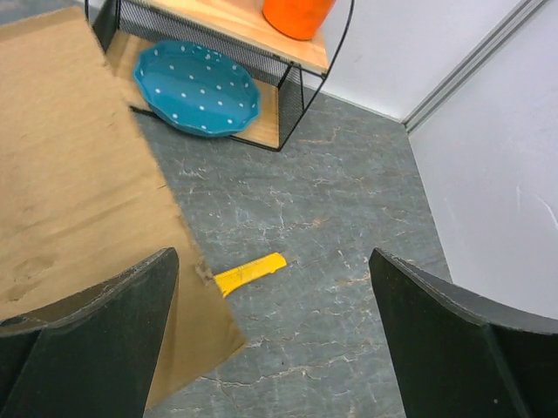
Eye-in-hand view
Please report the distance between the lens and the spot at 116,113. Roughly 15.9 centimeters.
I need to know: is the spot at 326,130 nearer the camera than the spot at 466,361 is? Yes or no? No.
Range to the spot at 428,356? Roughly 9.4 centimeters.
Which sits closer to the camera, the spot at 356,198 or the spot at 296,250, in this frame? The spot at 296,250.
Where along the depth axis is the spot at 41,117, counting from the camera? Roughly 15.2 centimeters.
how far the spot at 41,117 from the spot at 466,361 Roughly 18.3 centimeters.
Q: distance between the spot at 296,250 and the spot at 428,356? Roughly 39.5 centimeters.
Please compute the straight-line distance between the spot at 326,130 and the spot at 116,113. Roughly 54.9 centimeters.
